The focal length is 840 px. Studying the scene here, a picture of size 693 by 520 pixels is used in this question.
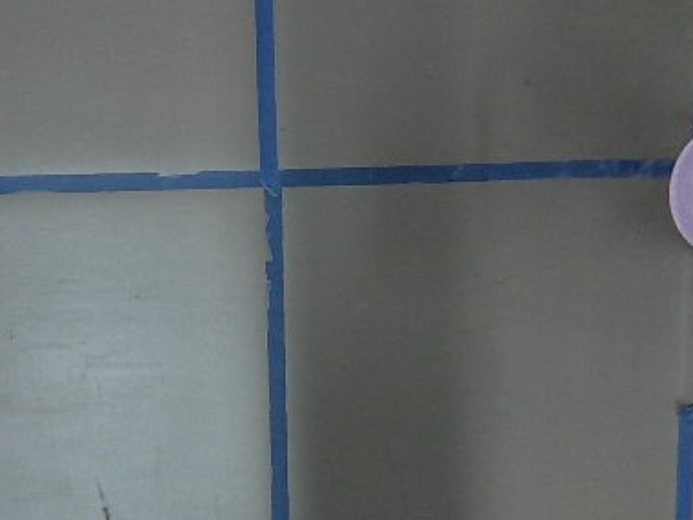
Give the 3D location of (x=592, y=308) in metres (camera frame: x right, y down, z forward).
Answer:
(0.141, 0.028, 0.501)

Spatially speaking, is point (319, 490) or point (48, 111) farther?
point (319, 490)

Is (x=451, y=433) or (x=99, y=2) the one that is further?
(x=451, y=433)

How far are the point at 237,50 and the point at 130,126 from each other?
7.3cm

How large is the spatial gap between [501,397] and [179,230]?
21.1cm

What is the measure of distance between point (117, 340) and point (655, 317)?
312 millimetres

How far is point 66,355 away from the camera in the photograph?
0.474 metres

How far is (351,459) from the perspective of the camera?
497mm

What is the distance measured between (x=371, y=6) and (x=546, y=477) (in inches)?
11.44

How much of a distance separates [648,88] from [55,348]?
366mm

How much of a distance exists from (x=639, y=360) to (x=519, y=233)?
10.4cm

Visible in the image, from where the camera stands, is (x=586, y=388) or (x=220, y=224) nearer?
(x=220, y=224)

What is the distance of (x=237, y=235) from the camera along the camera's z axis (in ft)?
1.565

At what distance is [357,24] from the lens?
1.549 ft

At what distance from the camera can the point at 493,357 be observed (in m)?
0.499

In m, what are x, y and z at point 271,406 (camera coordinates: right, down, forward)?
(-0.044, 0.086, 0.488)

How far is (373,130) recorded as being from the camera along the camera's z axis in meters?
0.479

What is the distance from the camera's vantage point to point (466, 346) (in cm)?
49.6

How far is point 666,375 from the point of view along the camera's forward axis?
1.672ft

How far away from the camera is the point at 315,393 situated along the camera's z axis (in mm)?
490

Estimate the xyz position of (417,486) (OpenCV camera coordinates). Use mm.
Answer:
(42, 134, 502)
